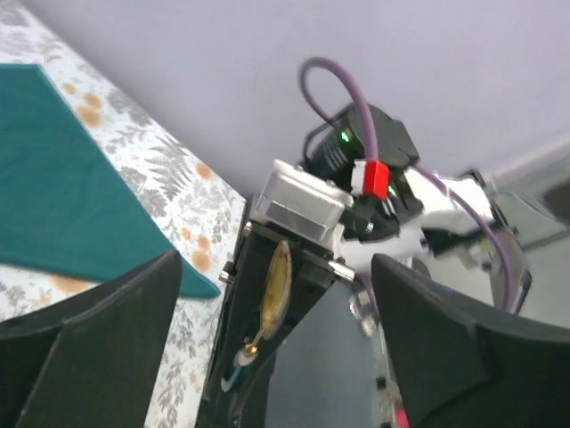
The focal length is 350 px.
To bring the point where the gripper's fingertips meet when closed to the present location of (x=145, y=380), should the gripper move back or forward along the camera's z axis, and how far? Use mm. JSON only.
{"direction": "back", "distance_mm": 38}

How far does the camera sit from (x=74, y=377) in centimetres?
7.2

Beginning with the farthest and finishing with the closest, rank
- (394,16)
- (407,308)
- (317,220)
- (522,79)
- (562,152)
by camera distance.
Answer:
(562,152) > (522,79) > (394,16) > (317,220) > (407,308)

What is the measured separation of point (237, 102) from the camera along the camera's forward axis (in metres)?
0.700

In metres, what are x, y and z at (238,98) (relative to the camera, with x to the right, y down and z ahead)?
(-0.079, -0.236, 0.695)

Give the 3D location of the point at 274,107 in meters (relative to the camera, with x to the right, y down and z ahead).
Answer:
(-0.007, -0.221, 0.703)

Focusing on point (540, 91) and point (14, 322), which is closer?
point (14, 322)

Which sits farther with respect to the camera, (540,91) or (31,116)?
(540,91)

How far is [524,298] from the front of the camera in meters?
0.703

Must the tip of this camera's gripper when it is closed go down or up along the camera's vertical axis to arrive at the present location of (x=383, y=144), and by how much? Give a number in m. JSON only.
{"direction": "up", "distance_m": 0.069}

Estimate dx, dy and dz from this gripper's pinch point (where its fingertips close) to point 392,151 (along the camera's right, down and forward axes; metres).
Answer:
(0.081, -0.064, 0.094)

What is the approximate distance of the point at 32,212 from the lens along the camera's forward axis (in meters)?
0.430

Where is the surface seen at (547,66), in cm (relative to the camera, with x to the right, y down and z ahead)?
(45.6, -25.5, 58.4)

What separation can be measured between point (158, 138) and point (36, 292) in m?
0.370

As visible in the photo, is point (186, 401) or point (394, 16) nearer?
point (186, 401)

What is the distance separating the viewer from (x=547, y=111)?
2.089 feet

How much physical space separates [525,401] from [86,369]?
0.087 m

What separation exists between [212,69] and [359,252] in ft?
1.424

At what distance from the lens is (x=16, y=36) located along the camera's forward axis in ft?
1.758

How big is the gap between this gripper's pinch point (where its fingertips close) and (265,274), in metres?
0.075

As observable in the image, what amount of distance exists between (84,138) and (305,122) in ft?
1.339

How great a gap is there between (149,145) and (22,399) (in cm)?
64.1

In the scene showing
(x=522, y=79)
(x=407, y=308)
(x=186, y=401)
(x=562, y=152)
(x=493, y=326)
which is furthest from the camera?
(x=562, y=152)

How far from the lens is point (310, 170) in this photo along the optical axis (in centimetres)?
27.5

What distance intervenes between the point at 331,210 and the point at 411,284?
7.9 cm

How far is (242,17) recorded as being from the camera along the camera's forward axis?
23.57 inches

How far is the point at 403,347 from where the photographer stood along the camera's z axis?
110mm
